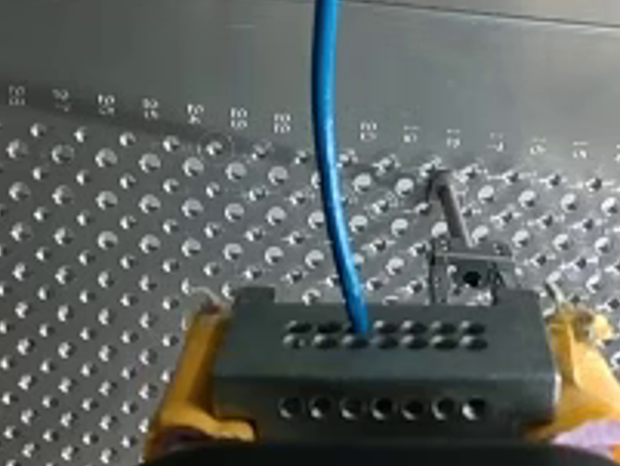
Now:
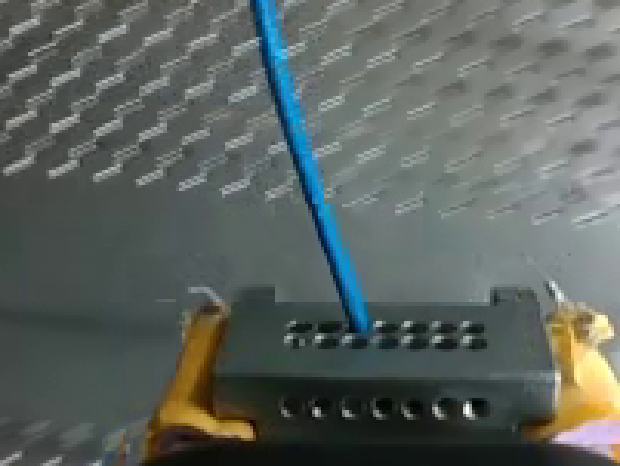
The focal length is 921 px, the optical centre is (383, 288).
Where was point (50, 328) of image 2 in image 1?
out of view
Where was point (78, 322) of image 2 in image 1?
out of view
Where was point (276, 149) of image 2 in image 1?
out of view
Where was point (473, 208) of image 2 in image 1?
out of view
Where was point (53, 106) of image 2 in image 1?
out of view
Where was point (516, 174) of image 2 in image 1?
out of view
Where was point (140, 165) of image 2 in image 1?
out of view
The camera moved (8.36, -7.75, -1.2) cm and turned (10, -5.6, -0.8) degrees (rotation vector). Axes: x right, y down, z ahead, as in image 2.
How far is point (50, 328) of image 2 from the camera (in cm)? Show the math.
In image 1: out of view, so can't triangulate
Depth ≈ 43.8 cm
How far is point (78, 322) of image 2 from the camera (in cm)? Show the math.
In image 1: out of view, so can't triangulate
Depth ≈ 43.7 cm
